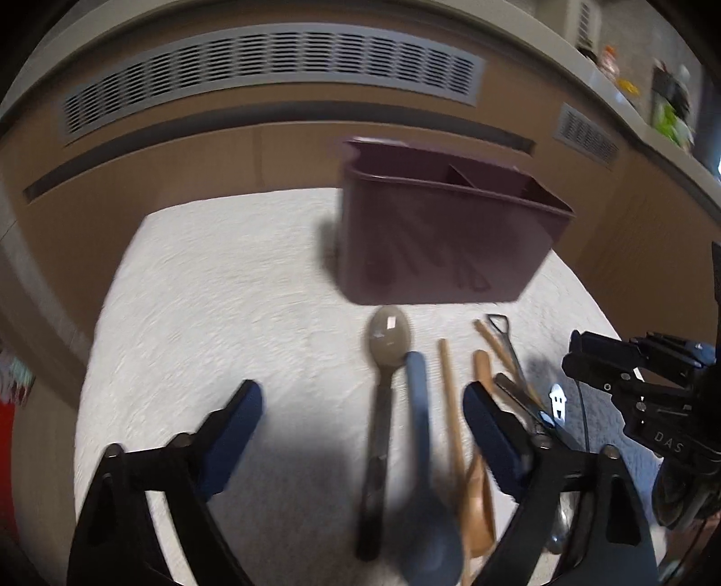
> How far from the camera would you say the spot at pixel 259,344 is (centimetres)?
18.0
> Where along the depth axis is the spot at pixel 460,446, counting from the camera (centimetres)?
14.7
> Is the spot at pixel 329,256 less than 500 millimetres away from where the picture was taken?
yes
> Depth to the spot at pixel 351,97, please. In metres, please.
0.269
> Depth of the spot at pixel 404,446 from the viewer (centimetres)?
14.6
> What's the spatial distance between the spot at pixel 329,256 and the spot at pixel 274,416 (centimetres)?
15.1
